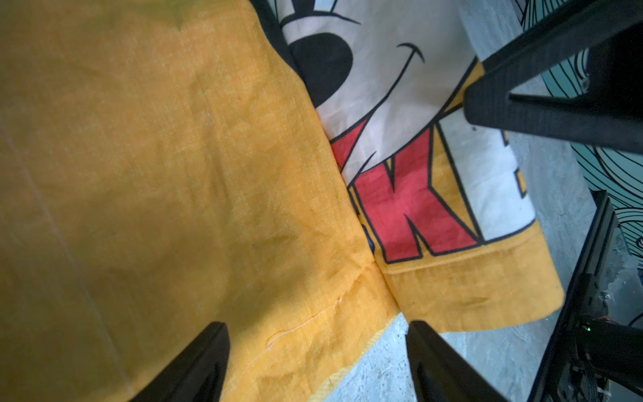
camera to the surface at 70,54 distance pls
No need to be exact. 11 centimetres
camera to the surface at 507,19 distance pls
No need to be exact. 36 centimetres
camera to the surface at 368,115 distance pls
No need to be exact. 15 centimetres
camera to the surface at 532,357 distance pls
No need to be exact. 27 centimetres
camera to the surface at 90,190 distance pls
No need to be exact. 11 centimetres
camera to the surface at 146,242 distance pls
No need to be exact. 12 centimetres
